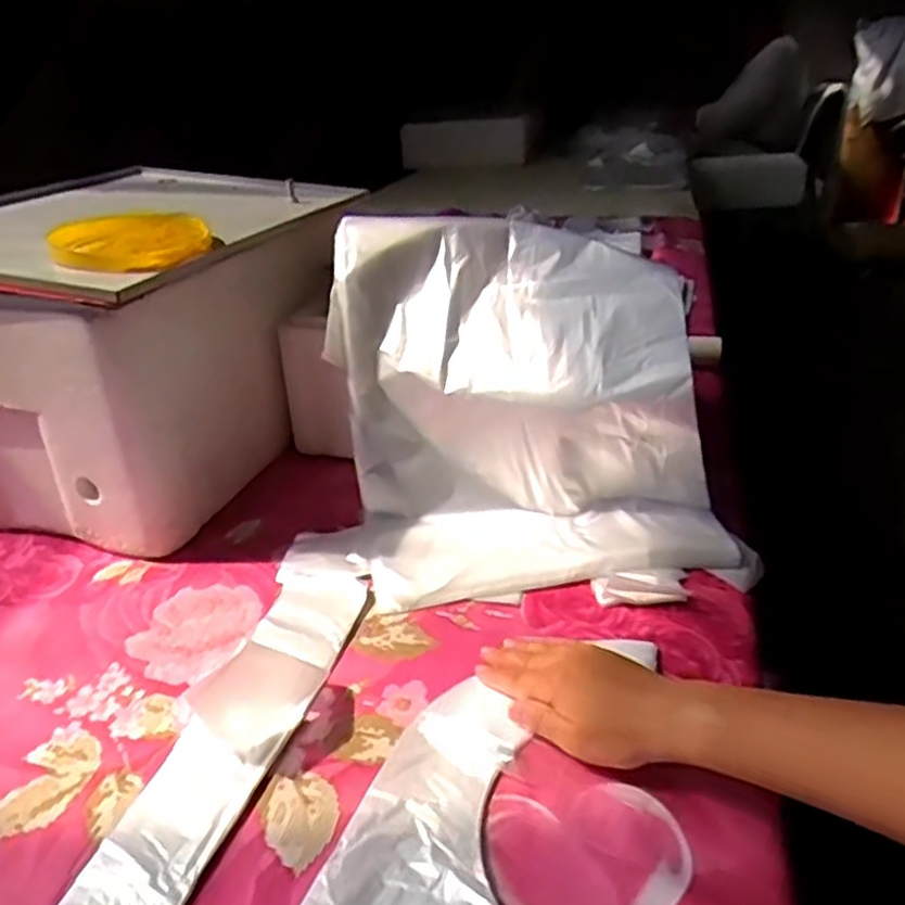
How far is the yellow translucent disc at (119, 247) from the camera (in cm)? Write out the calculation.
Edge pixels: (47, 245), (213, 240)
Real span ≈ 14.2 cm
Span in pixels = √((213 - 47)² + (245 - 240)²) = 166 px
Focal length ≈ 770 px
Distance from the camera = focal length × real span / span in pixels = 770 × 14.2 / 166 = 65.9 cm
